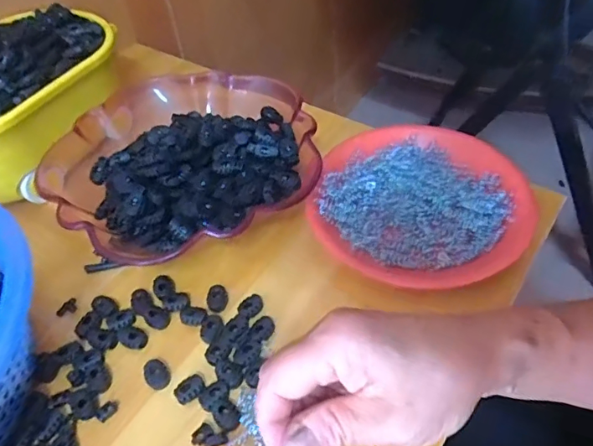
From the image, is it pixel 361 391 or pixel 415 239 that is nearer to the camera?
pixel 361 391

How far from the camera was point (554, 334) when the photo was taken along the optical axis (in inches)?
9.74

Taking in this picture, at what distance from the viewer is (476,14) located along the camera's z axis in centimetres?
113.0

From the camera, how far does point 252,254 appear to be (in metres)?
0.442

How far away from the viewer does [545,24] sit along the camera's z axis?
3.713 ft

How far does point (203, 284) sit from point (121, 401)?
10.9 cm

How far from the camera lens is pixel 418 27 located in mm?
1246

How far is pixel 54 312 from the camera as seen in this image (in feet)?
1.386

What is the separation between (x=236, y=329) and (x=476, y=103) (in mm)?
1286

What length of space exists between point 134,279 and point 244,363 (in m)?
0.129

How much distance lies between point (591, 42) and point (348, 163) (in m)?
1.155

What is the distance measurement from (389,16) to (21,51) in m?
0.971

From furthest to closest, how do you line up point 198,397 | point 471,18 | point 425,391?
point 471,18, point 198,397, point 425,391

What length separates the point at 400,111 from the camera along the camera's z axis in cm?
153.5

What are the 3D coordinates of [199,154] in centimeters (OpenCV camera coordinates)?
(-9.1, -6.4, 47.3)

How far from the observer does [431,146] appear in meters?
0.501

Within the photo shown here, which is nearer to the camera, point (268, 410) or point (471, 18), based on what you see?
point (268, 410)

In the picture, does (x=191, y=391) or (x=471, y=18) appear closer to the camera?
(x=191, y=391)

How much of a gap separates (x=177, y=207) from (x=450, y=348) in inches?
11.20

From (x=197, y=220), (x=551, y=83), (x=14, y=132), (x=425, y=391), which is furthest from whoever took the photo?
(x=551, y=83)

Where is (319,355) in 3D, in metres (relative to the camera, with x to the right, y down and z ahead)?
(0.010, 0.059, 0.224)

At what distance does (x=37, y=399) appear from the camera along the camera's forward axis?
1.209 ft

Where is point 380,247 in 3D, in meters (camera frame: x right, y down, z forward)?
(0.073, 0.021, 0.434)
